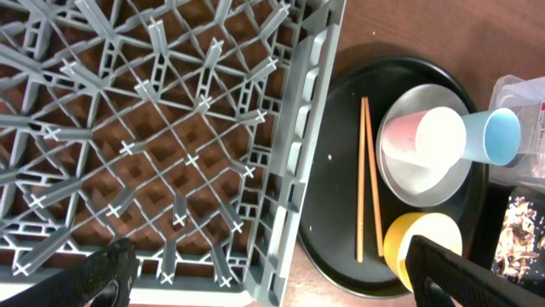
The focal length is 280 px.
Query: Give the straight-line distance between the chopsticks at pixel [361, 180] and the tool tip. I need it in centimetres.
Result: 33.0 cm
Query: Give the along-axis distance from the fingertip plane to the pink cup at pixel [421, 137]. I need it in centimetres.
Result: 26.0 cm
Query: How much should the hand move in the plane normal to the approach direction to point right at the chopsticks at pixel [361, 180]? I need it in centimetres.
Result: 12.8 cm right; 13.7 cm down
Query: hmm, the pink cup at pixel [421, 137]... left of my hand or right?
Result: right
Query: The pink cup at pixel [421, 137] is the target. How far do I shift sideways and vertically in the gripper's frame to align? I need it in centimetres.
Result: 19.3 cm right; 6.5 cm down
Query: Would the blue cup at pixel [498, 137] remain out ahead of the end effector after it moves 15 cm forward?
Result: yes
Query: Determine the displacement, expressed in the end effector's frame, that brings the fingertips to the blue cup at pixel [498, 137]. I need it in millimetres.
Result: 314 mm right; 74 mm down; 282 mm forward
